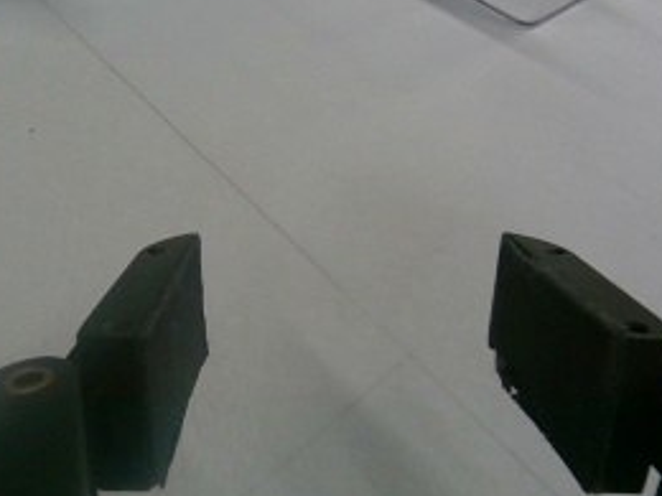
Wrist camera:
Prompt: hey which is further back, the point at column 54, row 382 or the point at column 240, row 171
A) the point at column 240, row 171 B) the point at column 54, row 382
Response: A

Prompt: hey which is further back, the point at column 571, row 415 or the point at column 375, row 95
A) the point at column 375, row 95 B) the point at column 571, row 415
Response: A

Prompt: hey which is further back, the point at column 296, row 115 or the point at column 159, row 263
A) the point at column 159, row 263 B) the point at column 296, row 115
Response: B

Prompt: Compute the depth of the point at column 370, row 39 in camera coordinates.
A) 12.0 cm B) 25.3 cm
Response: B

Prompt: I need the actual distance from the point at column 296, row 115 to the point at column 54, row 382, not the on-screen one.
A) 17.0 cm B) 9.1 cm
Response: A

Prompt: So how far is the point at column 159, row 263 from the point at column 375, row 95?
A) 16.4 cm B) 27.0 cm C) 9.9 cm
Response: A

